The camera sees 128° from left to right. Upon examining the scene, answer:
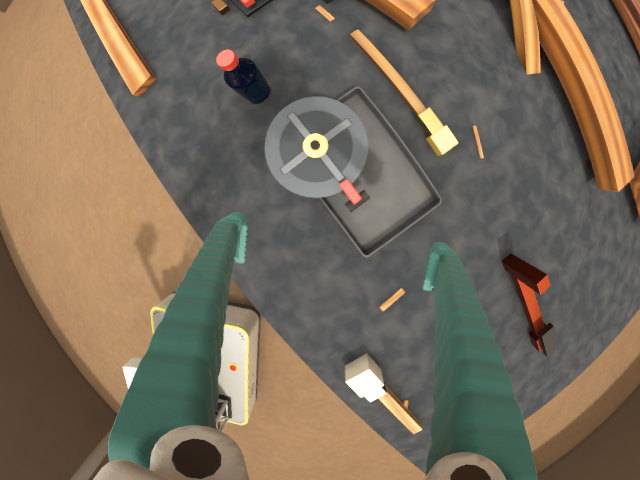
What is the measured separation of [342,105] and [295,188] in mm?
158

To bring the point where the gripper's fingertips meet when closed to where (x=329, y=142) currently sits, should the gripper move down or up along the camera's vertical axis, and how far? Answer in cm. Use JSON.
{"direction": "up", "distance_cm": 16.6}

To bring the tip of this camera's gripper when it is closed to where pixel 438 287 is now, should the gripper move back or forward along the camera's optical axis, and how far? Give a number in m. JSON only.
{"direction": "back", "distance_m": 0.090}

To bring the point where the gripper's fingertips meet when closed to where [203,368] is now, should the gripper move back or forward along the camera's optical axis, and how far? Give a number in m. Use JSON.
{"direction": "back", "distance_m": 0.230}

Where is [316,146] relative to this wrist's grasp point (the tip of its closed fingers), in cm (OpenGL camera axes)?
(-2.4, 15.6, -13.2)

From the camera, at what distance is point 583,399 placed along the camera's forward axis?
1494mm

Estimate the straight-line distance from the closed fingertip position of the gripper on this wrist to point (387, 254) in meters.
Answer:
0.269

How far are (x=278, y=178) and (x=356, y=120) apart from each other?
16.0cm

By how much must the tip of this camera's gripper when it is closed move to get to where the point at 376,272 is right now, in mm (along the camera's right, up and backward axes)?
(93, -55, -252)

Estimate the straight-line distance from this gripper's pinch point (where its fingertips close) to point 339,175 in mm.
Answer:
189

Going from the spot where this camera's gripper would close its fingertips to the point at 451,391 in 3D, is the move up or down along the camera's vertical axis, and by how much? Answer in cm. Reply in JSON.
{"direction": "down", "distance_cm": 4.2}

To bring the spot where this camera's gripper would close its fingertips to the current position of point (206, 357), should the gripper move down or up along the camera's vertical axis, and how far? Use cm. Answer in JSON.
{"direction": "down", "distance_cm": 2.7}

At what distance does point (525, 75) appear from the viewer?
44.5cm

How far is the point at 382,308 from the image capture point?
22.22 inches

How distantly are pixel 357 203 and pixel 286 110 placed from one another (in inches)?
7.64

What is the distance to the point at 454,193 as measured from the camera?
513mm

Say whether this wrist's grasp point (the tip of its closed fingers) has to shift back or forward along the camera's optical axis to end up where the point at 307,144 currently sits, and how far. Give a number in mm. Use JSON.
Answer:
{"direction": "forward", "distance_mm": 140}

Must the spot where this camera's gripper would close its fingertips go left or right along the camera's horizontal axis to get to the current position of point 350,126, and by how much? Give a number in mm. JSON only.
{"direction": "right", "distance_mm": 31}

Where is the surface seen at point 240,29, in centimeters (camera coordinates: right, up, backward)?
(-16.5, 43.6, -46.8)

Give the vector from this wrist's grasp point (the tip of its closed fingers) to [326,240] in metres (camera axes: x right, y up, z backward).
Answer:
(-0.006, 0.008, -0.246)
